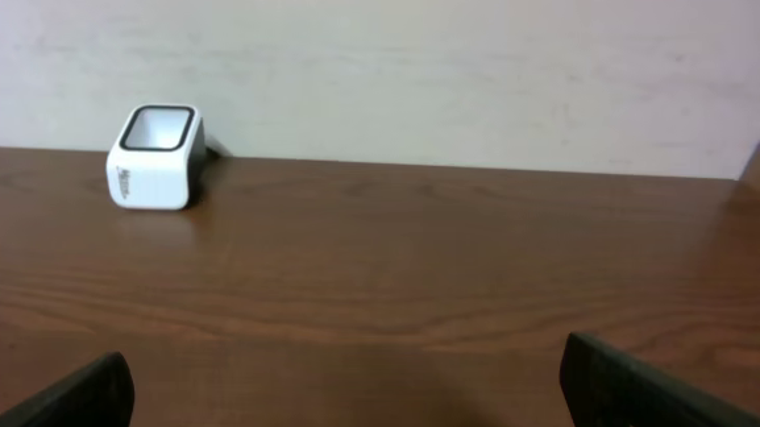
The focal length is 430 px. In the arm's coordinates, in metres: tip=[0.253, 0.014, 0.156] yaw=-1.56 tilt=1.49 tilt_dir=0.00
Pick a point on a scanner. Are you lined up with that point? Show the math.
Scanner: pixel (157, 157)
Where the gripper would land, going straight down: below the picture
Offset right in the picture ≈ -0.186 m
Offset up in the picture ≈ 0.365 m
Picture right, in the arm's axes = (cos(yaw), sin(yaw)) = (cos(-1.56), sin(-1.56)) = (0.011, -1.000)
Picture up, in the arm's axes = (-sin(yaw), cos(yaw)) = (1.000, 0.011)
Move = offset right · picture right + offset up · picture up = -0.186 · (0.011, -1.000) + 0.365 · (1.000, 0.011) = (0.363, 0.190) m
Goal = tip + move = (0.253, 0.014) + (0.363, 0.190) = (0.616, 0.204) m
Length of the move = √(0.363² + 0.190²) = 0.410 m
Lined up (within 0.02 m)? 0.410 ≥ 0.02, so no
